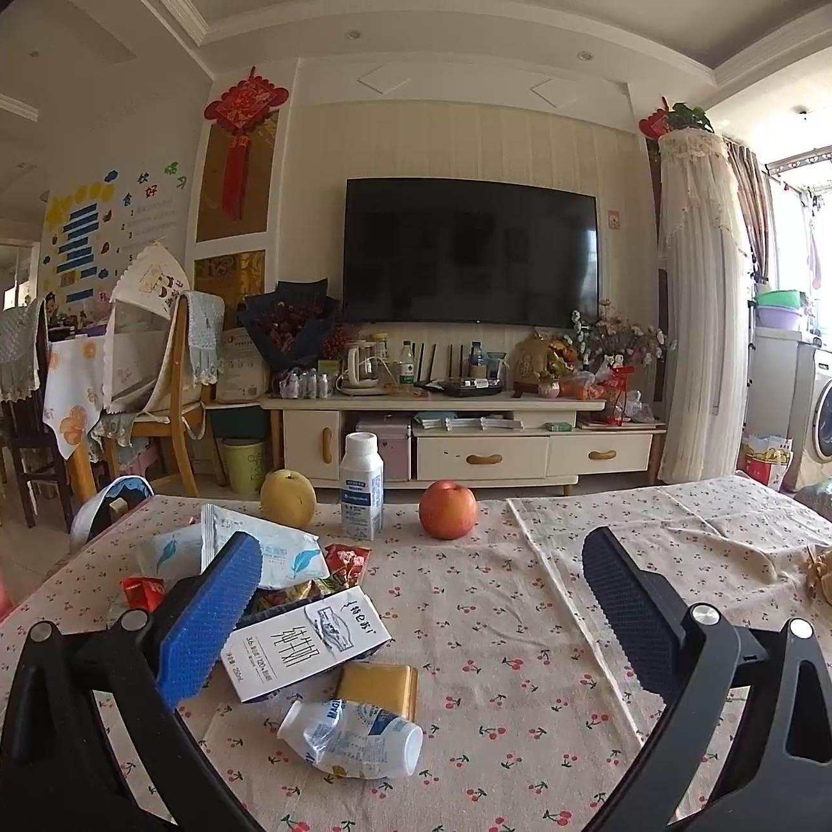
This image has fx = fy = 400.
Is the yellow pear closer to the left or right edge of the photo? left
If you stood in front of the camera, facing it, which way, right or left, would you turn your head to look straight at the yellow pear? right
